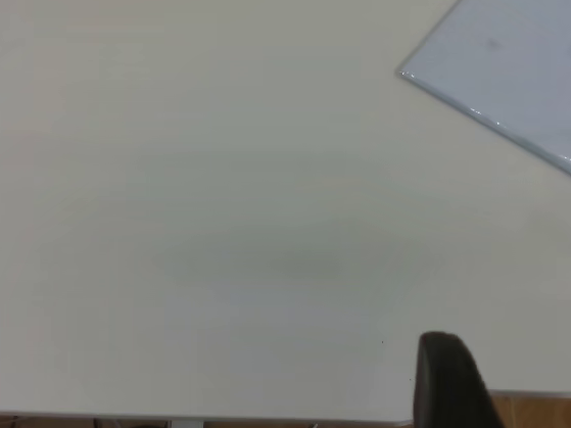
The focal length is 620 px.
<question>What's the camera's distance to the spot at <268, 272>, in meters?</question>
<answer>0.496 meters</answer>
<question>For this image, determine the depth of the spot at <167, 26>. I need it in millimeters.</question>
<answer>613 millimeters</answer>
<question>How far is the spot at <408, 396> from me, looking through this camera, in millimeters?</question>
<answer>452 millimeters</answer>
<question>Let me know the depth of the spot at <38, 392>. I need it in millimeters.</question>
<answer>452 millimeters</answer>
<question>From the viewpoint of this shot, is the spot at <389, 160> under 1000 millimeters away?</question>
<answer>Yes</answer>
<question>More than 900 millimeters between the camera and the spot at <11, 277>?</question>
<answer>No</answer>
